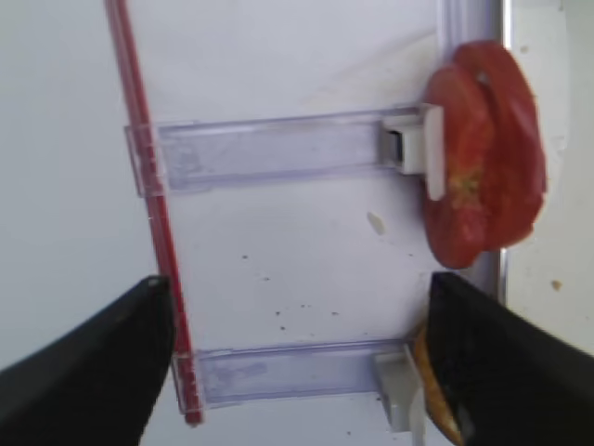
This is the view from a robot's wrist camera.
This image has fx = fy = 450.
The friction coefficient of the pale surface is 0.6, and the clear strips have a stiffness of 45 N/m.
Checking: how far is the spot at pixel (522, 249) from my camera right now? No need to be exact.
The camera is 0.26m from the spot at pixel (522, 249).

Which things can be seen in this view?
There are red slices that look like tomato, a brownish rounded item, clear plastic strips with white end pieces, a thin rod, a pale surface and two dark gripper fingertips.

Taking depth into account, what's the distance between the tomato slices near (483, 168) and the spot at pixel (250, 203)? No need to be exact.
The distance is about 0.12m.

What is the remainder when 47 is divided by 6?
The remainder is 5, because 6 times 7 is 42.

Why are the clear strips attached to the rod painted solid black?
They aren't black; the strips are see-through.

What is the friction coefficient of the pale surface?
0.6

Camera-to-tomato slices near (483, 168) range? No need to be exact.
Around 0.19m.

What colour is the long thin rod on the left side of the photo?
Red

